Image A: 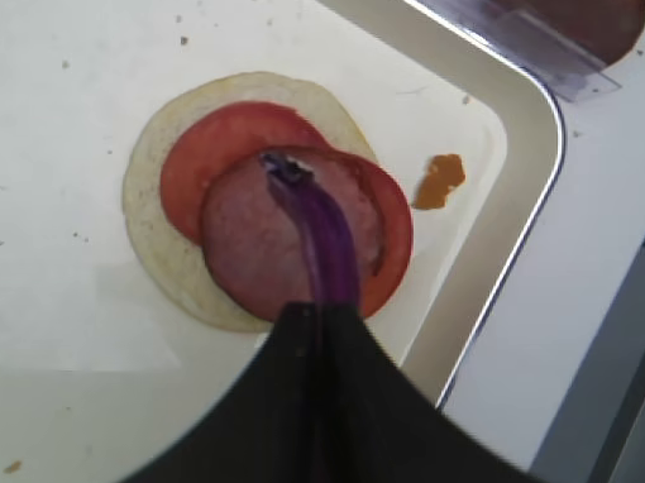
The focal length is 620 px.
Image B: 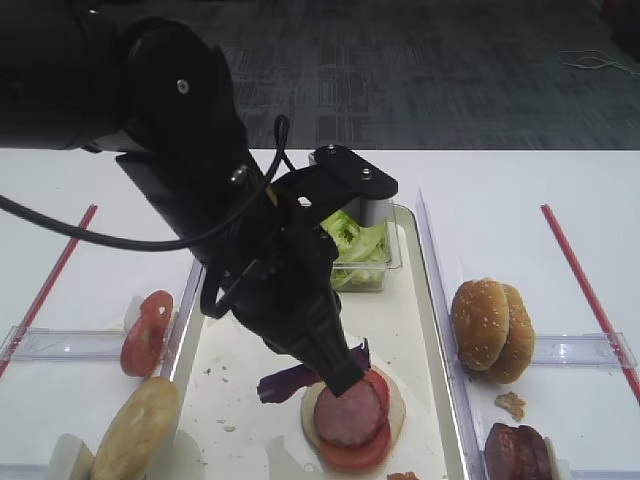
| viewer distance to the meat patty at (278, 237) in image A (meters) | 0.20 |
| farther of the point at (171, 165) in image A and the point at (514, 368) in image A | point at (514, 368) in image A |
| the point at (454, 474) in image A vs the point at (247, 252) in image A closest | point at (454, 474) in image A |
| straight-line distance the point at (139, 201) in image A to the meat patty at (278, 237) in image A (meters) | 0.05 |
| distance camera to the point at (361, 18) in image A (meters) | 0.23 |
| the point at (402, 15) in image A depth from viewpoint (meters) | 0.22 |
